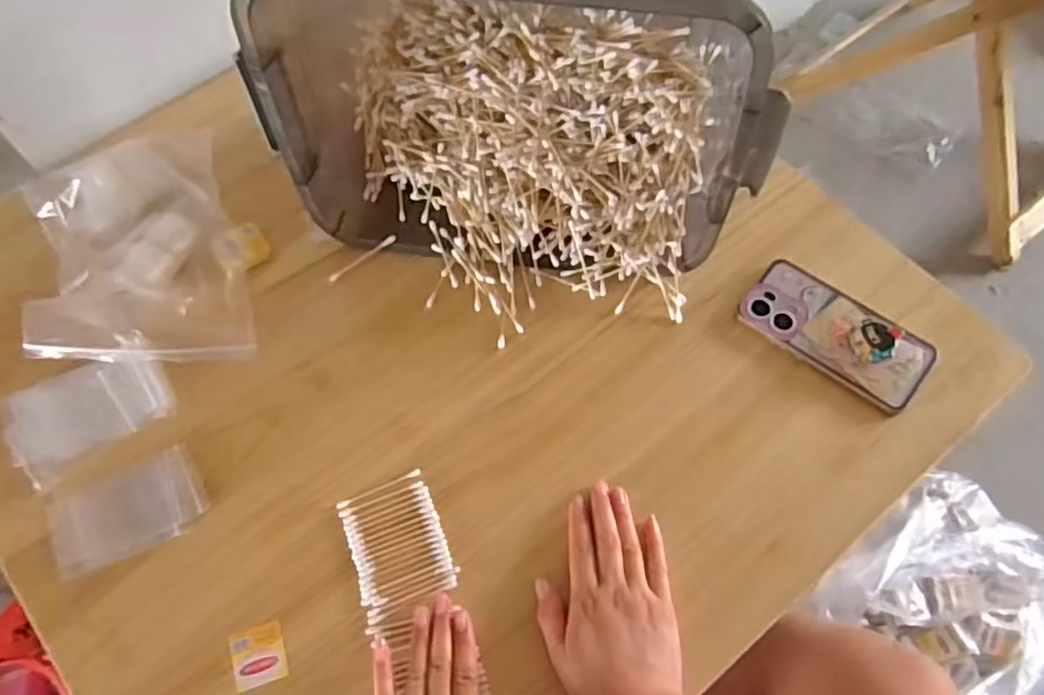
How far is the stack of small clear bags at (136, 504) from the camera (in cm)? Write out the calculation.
Endpoints: (50, 544), (199, 483)
Actual size ≈ 12.9 cm
Size in pixels = sqrt((199 - 50)^2 + (544 - 483)^2) = 161 px
Focal length ≈ 680 px
Depth = focal length * actual size / size in pixels = 680 * 12.9 / 161 = 54.5 cm
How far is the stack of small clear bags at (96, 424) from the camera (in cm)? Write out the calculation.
Endpoints: (10, 458), (162, 366)
Actual size ≈ 15.0 cm
Size in pixels = sqrt((162 - 10)^2 + (458 - 366)^2) = 178 px
Depth = focal length * actual size / size in pixels = 680 * 15.0 / 178 = 57.3 cm
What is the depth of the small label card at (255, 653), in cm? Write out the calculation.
Endpoints: (251, 629), (265, 686)
Actual size ≈ 4.5 cm
Size in pixels = sqrt((265 - 251)^2 + (686 - 629)^2) = 59 px
Depth = focal length * actual size / size in pixels = 680 * 4.5 / 59 = 51.9 cm
